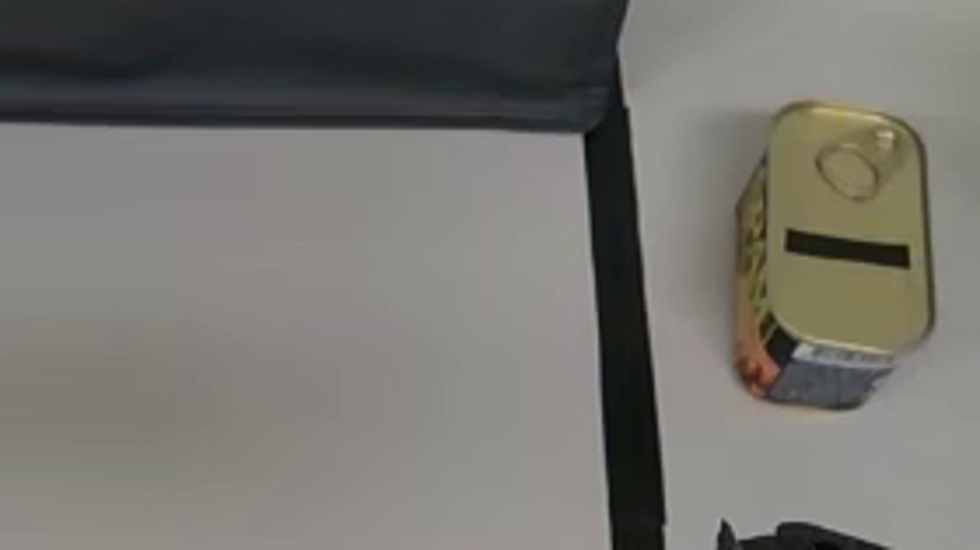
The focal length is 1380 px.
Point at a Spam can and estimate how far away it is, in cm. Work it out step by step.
Pixel: (834, 215)
Edge pixels: (834, 106), (834, 408)
Size in pixels = 408 − 106 = 302 px
Physical size ≈ 10.9 cm
Distance = focal length × physical size / size in pixels = 1380 × 10.9 / 302 = 49.8 cm
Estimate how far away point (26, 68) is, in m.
0.519
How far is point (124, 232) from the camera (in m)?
0.515
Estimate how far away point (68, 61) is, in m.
0.516
